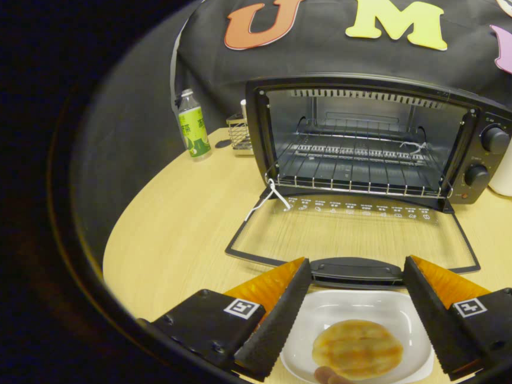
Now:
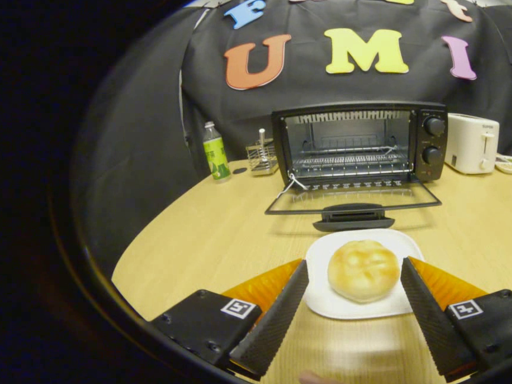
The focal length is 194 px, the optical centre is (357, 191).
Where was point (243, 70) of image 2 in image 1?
[245, 29]
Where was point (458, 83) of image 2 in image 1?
[500, 75]
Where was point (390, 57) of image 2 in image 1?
[427, 30]
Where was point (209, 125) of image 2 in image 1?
[187, 93]
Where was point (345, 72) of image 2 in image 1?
[369, 37]
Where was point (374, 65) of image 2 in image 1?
[406, 36]
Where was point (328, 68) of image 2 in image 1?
[348, 30]
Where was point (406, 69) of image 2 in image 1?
[444, 47]
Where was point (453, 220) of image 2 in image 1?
[479, 273]
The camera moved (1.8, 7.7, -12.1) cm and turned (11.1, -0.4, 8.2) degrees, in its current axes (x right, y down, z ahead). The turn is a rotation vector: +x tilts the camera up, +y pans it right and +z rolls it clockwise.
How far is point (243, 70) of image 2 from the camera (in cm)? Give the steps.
Match in image 1: (245, 29)
Lens distortion: too large to triangulate
Estimated depth ~ 54.9 cm
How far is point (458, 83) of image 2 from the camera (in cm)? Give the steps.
Match in image 1: (500, 75)
Lens distortion: too large to triangulate
Estimated depth ~ 66.0 cm
